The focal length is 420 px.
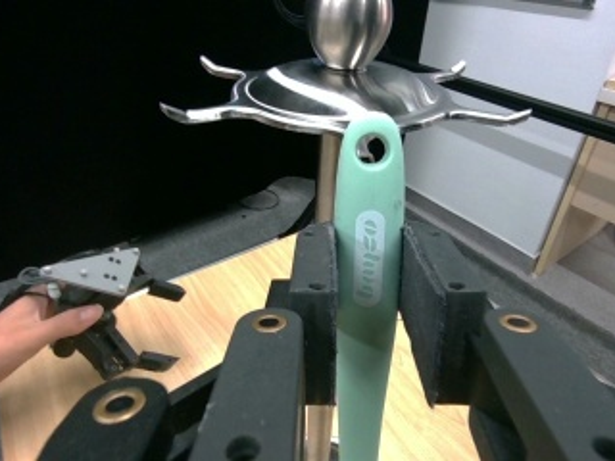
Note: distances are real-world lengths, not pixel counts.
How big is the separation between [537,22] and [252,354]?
155.0cm

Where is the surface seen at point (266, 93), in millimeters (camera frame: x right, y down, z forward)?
(-14, -48, 147)

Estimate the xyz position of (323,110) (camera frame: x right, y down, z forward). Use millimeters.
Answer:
(5, -39, 136)

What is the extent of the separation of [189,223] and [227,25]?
79.2 cm

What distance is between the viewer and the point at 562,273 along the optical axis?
1569 millimetres

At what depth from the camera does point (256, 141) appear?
5.828ft

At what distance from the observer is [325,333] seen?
0.252 feet

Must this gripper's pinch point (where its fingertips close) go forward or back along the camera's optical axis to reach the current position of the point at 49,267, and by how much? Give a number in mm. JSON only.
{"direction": "forward", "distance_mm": 267}

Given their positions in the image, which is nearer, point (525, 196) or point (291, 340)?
point (291, 340)

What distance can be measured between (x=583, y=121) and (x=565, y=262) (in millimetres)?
850

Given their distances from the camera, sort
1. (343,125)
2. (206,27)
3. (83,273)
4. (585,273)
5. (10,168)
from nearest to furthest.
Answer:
(343,125) → (83,273) → (10,168) → (206,27) → (585,273)

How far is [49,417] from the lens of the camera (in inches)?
18.66

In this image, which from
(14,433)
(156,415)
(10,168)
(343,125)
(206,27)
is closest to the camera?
(156,415)

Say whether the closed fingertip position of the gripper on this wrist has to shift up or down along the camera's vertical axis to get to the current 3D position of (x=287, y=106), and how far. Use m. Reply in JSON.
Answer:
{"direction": "up", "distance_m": 0.048}

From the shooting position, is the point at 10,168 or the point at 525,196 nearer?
the point at 10,168

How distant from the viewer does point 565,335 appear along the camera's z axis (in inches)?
51.99

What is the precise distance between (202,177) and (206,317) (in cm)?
120.3

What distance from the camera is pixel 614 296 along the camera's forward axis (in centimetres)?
145.9

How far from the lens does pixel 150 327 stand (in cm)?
57.9

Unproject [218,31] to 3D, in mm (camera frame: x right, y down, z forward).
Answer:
(-305, -685, 1451)

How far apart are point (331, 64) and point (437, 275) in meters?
0.102

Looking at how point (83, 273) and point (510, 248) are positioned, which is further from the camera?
point (510, 248)

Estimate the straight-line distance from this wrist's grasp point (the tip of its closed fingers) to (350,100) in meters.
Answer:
0.057

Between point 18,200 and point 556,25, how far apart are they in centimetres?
175.2

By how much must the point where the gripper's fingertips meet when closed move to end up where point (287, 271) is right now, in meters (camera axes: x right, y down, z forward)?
(-0.047, 0.060, 0.564)

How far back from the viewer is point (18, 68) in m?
1.187

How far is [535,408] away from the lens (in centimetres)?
5.0
